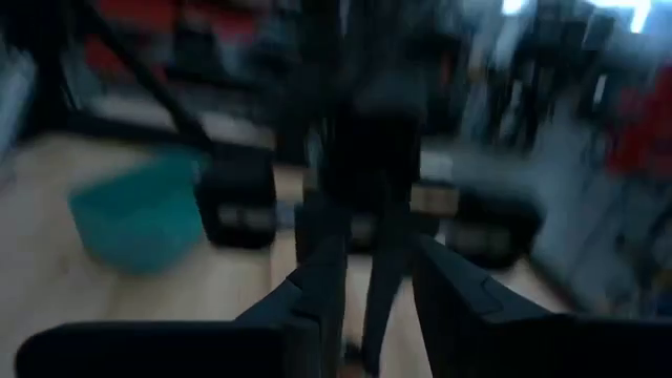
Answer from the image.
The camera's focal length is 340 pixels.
camera range to point <529, 171>: 3.9 m
camera range to point <164, 236>: 0.3 m
camera range to point <629, 161>: 3.3 m
camera range to point <612, 203>: 3.4 m
camera range to point <245, 278>: 0.4 m
camera range to point <626, 137>: 3.3 m
real distance point <164, 236> to point <629, 161>: 4.2 m
est. distance point <410, 98> to point <626, 137>: 4.2 m
